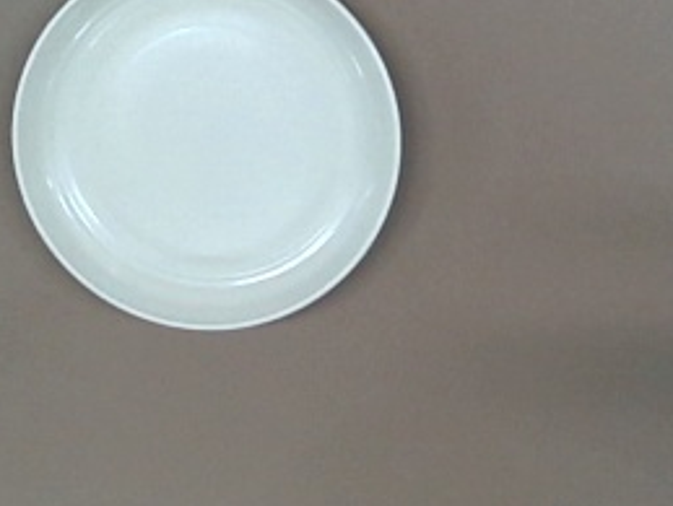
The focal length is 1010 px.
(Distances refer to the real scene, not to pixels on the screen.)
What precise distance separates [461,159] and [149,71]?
6.71 inches

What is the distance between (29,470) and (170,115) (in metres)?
0.226

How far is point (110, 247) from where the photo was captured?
1.769 ft

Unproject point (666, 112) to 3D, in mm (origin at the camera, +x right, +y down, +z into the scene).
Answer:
(174, -75, 526)

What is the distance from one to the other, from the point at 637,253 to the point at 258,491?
253mm

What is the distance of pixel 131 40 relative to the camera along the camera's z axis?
20.14 inches

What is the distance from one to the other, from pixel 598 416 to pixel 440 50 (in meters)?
0.224

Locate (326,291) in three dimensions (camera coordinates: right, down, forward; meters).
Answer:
(-0.006, 0.020, 0.555)

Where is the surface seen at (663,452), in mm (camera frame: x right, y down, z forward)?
(185, 112, 579)

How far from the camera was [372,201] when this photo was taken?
52.1 cm

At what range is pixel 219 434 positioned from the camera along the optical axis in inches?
22.86

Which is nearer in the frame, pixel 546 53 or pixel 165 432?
pixel 546 53

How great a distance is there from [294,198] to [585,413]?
204 millimetres

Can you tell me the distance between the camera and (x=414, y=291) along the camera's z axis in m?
0.555

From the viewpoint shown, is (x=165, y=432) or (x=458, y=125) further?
(x=165, y=432)

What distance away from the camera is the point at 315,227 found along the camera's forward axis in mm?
536

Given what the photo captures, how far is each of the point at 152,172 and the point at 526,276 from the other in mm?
209

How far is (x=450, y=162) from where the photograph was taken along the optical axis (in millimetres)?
535

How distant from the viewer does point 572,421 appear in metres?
0.575

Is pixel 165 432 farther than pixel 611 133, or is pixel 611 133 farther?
pixel 165 432

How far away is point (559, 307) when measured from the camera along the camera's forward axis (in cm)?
55.6
